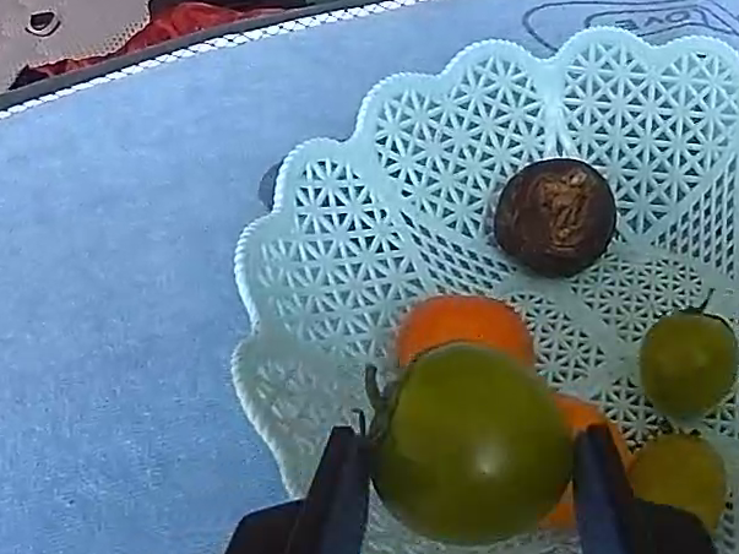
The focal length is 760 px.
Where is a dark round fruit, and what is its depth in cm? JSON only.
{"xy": [553, 216], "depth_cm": 24.4}
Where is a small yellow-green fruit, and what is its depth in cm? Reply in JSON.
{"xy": [680, 474], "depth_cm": 17.6}
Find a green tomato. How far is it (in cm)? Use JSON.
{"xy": [689, 363], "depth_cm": 20.4}
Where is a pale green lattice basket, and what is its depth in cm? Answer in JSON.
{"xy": [603, 55], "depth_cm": 26.9}
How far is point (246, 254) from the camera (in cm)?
19.9
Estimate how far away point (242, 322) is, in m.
0.251
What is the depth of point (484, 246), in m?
0.263
